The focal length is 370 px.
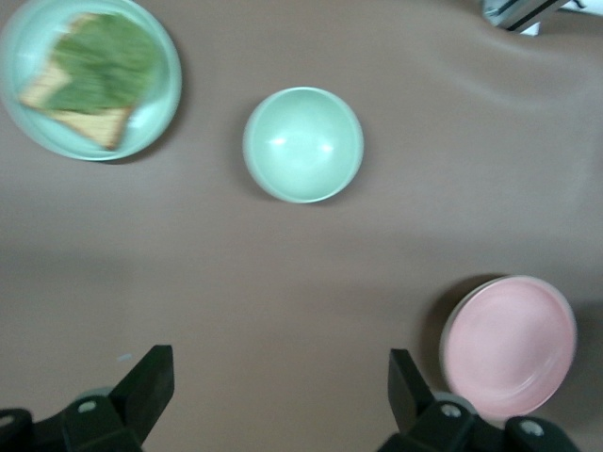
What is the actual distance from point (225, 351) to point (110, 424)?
1.380 ft

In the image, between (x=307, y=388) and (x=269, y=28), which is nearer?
(x=269, y=28)

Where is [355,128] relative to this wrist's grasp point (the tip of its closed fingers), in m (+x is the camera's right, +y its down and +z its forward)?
(0.071, -0.184, 0.272)

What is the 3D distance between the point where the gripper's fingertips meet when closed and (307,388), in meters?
0.382

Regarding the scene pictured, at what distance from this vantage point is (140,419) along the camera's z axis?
0.122 meters

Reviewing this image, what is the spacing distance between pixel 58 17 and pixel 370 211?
0.450m

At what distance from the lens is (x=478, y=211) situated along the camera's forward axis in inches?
20.18

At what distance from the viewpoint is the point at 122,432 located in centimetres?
8.7

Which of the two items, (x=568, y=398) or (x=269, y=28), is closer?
(x=269, y=28)

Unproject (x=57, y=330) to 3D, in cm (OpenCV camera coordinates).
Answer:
(-32.2, 13.1, 47.3)

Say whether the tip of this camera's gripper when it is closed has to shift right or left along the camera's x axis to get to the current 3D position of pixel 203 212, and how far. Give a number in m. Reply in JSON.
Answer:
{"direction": "left", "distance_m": 0.122}

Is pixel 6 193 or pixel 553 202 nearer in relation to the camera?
pixel 6 193

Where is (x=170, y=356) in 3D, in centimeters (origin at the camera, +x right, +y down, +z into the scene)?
(-5.5, 5.2, 14.9)

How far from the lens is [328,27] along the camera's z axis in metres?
0.474

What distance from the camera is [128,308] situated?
47.9cm

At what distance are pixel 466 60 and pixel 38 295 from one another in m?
0.648

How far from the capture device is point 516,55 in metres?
0.500

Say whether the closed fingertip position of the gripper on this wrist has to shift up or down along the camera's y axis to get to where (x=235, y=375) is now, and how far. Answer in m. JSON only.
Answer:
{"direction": "down", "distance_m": 0.137}

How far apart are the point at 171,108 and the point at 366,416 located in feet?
1.618

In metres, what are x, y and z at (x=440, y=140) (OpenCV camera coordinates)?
(0.187, -0.123, 0.499)

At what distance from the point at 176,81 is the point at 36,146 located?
0.641 feet

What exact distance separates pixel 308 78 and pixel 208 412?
472mm

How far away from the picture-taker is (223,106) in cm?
47.0

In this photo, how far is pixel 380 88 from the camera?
0.486m

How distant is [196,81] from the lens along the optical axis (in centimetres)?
46.4
